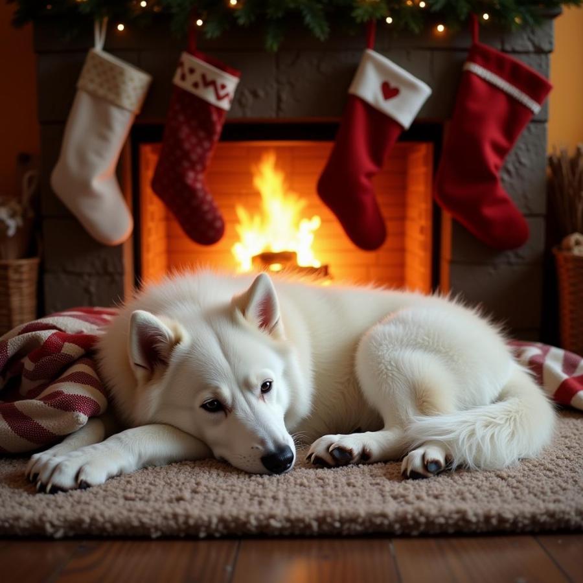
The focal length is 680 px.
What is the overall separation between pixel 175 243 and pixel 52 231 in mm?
724

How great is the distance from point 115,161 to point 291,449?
2.00 meters

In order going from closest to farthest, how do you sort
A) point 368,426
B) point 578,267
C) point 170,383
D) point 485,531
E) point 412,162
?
point 485,531 < point 170,383 < point 368,426 < point 578,267 < point 412,162

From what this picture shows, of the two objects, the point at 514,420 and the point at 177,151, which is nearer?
the point at 514,420

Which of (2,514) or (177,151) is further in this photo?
(177,151)

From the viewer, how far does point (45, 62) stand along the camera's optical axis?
9.93 ft

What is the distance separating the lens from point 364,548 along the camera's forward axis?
1.24 meters

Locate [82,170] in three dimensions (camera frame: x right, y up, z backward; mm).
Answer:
(-909, 529, -2959)

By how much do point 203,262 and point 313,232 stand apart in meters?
0.60

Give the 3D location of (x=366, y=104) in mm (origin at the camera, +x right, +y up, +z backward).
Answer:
(333, 826, -3004)

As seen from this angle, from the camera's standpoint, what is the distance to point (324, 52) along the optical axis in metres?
3.01

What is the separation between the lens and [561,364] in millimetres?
2346

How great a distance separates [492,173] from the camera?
2969mm

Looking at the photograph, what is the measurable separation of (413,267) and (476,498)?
2.28 m

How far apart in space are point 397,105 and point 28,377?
196 cm

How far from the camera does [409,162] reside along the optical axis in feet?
11.8

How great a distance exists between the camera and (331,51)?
3.01m

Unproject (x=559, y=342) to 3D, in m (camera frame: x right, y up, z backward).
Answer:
(1.29, -0.24, -3.27)

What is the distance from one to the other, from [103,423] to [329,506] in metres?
0.67

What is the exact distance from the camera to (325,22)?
2799 mm

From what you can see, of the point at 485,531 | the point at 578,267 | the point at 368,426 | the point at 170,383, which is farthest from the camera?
the point at 578,267

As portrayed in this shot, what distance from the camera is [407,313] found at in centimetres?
185

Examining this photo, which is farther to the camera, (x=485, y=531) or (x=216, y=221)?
(x=216, y=221)
